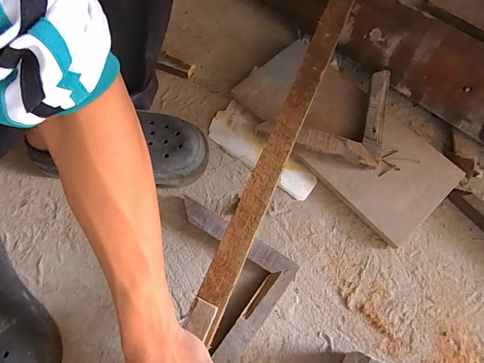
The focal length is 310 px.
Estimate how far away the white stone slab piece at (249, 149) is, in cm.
52.0
